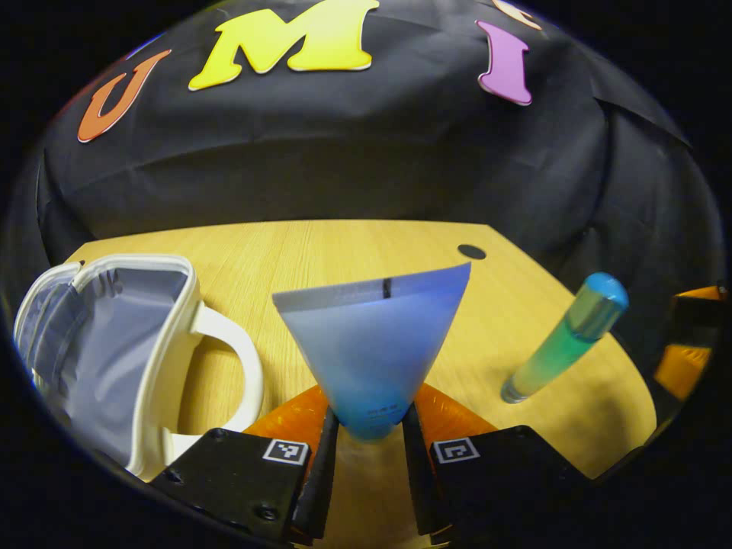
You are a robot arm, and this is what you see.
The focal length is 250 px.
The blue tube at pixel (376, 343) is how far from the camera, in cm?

About 6.3cm

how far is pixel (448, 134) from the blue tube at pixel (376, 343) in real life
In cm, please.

About 46.3cm

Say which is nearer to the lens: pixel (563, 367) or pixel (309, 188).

Pixel (563, 367)

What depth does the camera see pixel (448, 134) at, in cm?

About 36.3cm

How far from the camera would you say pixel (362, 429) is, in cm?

About 10.0cm

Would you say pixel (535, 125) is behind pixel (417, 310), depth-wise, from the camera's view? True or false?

True

